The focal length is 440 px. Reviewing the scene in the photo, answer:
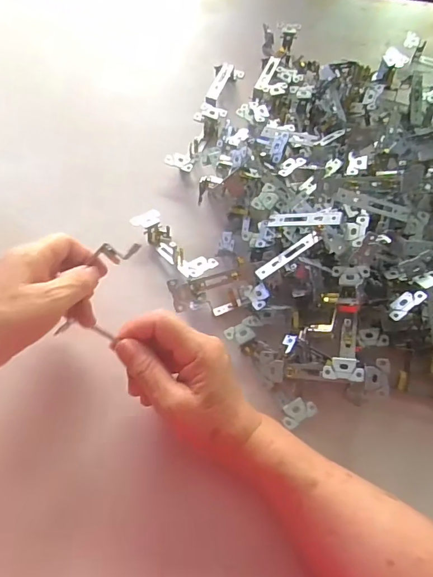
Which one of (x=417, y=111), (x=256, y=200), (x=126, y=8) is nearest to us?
(x=256, y=200)

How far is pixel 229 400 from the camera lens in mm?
340

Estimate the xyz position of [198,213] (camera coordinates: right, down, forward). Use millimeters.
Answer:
(-20, -85, 502)

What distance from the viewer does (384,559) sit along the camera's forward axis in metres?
0.306

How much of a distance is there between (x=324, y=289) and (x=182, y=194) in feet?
0.659

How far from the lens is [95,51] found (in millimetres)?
698

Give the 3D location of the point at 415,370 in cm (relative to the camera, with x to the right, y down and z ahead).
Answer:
(18.9, 7.8, 41.9)

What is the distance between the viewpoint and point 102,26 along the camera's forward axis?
0.714 metres

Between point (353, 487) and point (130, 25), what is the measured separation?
2.384ft

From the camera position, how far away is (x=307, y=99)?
55.7cm

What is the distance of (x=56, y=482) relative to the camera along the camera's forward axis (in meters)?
0.380

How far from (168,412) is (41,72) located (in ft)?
1.833

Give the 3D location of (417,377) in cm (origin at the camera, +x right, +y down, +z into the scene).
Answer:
(18.9, 8.4, 41.8)

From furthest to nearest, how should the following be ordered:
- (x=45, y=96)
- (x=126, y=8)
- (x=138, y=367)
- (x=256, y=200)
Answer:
(x=126, y=8) → (x=45, y=96) → (x=256, y=200) → (x=138, y=367)

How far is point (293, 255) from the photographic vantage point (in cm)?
41.2

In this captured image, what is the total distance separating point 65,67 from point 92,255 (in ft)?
1.390

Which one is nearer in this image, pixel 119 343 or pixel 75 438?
pixel 119 343

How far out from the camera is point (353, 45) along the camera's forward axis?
64.1 centimetres

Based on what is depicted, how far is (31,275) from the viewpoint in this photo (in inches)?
13.26

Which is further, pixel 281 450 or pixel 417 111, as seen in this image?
pixel 417 111

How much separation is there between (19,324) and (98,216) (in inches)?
8.39

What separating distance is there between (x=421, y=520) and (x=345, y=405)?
112mm

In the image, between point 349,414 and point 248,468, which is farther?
point 349,414
